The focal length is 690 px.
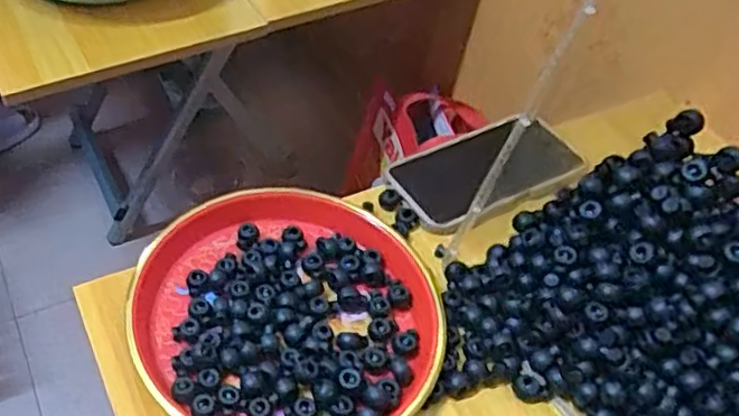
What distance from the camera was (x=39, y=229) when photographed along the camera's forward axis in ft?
3.470

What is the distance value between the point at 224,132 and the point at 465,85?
37.6cm

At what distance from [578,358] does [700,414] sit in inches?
2.82

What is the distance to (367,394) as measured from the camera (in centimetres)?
46.2

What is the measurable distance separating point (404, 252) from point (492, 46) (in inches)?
17.12

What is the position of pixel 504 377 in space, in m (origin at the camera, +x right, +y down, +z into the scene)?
(0.086, 0.117, 0.509)

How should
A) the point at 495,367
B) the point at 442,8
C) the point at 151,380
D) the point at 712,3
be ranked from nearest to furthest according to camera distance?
the point at 151,380
the point at 495,367
the point at 712,3
the point at 442,8

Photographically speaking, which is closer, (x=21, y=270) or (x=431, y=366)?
(x=431, y=366)

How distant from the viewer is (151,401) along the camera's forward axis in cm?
44.7

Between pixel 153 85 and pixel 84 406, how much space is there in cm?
58.2

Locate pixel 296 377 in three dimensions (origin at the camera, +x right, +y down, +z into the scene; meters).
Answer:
(-0.052, 0.115, 0.468)

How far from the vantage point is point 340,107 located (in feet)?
3.616

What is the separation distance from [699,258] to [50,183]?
974mm

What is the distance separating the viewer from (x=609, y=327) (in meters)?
0.499

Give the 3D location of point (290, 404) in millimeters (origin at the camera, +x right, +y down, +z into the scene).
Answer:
(-55, 131, 461)

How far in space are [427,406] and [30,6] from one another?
553 millimetres

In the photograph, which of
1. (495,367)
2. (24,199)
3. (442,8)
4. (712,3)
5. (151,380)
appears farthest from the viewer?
(24,199)

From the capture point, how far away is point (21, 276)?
998 millimetres

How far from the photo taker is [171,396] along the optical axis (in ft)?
1.461

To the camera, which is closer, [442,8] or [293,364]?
[293,364]

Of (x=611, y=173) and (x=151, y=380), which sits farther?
(x=611, y=173)

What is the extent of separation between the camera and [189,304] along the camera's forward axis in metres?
0.499

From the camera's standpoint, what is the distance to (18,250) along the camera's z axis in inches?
40.33
